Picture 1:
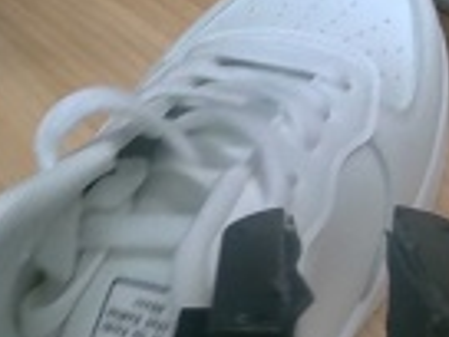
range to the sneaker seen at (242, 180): 6.3 inches.
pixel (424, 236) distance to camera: 3.9 inches.
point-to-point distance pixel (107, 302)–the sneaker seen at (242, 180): 1.6 inches.
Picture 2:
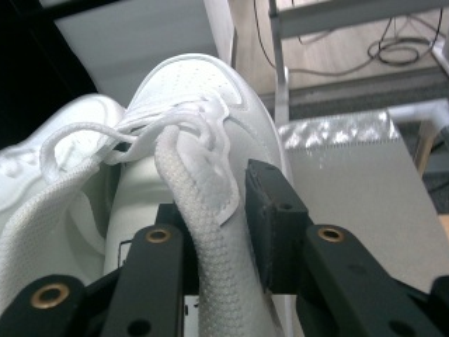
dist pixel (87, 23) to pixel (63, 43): 6.7 inches.
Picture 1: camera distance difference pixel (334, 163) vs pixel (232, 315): 3.6 inches.
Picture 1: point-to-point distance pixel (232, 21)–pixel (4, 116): 4.8 inches.
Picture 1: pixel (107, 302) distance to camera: 6.4 inches.
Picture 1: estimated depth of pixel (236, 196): 6.2 inches.
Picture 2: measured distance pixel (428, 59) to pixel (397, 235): 68.7 inches.
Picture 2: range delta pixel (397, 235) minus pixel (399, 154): -1.3 inches.
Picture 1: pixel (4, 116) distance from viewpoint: 11.7 inches.
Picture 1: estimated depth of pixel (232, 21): 8.6 inches.
